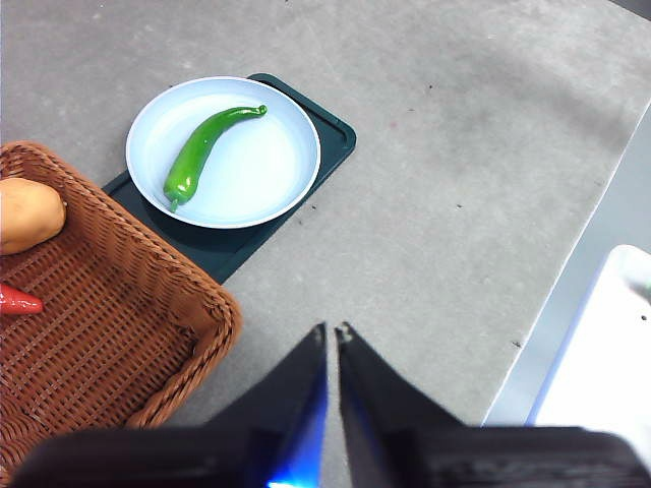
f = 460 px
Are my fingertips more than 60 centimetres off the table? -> no
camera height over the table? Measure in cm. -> approximately 42.1 centimetres
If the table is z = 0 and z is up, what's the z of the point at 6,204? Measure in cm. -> approximately 7.0 centimetres
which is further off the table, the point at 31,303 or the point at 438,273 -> the point at 31,303
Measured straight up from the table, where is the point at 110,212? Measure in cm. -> approximately 6.3 centimetres
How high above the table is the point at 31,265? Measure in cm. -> approximately 1.5 centimetres
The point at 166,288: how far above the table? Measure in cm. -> approximately 3.9 centimetres
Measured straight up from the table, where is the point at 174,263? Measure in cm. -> approximately 6.2 centimetres
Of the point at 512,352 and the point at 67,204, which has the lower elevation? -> the point at 512,352
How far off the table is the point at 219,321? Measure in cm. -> approximately 5.4 centimetres
